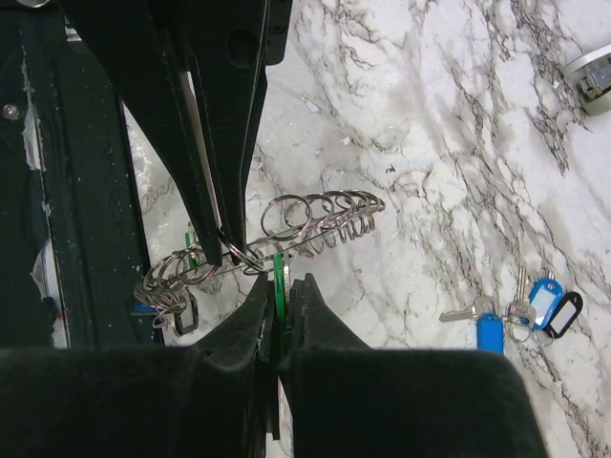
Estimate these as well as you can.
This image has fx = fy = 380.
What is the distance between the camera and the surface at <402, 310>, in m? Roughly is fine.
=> It's 0.31 metres away.
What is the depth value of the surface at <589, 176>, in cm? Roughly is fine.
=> 35 centimetres, roughly.
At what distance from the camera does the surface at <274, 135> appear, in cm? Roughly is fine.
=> About 31 centimetres from the camera.
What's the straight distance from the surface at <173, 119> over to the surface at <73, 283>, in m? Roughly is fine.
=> About 0.23 metres, straight-line.
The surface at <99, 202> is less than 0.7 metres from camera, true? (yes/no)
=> yes
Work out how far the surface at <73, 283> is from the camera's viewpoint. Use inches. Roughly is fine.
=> Roughly 11 inches from the viewpoint.
